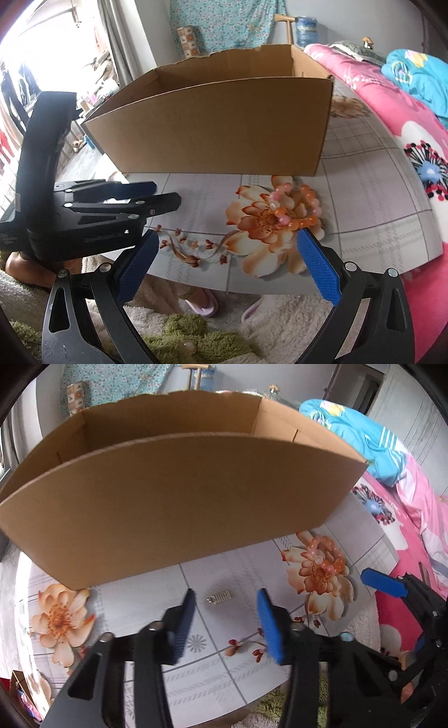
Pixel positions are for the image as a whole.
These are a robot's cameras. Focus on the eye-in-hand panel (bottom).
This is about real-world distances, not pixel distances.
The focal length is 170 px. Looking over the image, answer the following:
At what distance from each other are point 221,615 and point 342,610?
13.2cm

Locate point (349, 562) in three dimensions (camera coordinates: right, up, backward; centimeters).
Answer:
(16.3, -1.2, -18.2)

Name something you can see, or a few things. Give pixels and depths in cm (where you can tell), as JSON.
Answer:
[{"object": "open cardboard box", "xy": [173, 504], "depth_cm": 8.2}, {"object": "blue blanket", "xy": [364, 434]}]

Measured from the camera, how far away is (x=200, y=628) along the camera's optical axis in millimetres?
122

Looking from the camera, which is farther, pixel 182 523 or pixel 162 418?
pixel 162 418

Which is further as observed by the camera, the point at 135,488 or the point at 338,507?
the point at 338,507

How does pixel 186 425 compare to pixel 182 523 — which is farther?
pixel 186 425

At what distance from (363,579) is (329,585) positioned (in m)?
0.04

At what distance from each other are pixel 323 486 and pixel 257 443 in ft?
0.27

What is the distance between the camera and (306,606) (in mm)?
144

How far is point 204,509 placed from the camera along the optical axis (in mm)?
95

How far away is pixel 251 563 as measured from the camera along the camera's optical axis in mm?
158

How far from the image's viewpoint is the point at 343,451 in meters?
0.13

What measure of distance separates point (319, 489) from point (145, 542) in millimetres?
135

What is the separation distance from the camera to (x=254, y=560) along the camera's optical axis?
161 mm

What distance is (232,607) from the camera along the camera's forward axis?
13.5 centimetres

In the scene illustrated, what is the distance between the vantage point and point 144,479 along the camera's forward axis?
62mm

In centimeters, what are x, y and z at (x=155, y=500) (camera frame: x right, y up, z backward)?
(-3.3, 2.5, -7.5)
